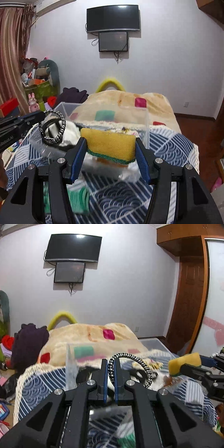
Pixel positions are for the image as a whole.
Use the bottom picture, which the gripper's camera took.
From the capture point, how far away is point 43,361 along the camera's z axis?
0.47 m

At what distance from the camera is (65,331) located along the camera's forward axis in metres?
0.68

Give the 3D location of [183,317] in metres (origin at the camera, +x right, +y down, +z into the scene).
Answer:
(1.442, -0.366, 1.749)

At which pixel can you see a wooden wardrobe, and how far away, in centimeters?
(190,293), 152.0 centimeters

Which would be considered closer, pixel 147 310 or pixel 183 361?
pixel 183 361

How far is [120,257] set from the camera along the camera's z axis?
1276 mm

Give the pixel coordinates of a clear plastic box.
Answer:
(71, 361)

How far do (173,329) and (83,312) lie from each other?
6.104ft

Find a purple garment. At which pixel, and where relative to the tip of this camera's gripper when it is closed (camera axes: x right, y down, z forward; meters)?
(28, 343), offset (-0.528, 0.012, 0.387)

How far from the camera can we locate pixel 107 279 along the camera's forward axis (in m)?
1.38

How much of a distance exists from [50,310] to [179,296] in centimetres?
237.8

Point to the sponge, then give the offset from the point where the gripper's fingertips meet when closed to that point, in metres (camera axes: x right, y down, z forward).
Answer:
(185, 361), offset (0.122, 0.009, 0.010)

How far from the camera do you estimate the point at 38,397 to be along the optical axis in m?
0.16

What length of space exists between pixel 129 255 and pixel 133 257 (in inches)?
2.92

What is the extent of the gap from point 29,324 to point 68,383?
2.740 ft

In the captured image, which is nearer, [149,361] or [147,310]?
[149,361]

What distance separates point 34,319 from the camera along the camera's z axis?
47.72 inches

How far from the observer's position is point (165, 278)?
169.8 centimetres

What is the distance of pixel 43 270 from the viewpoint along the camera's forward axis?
3.242ft

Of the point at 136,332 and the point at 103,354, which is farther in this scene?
the point at 136,332

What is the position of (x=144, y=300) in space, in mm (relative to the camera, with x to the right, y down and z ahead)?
(572, -626, 1753)
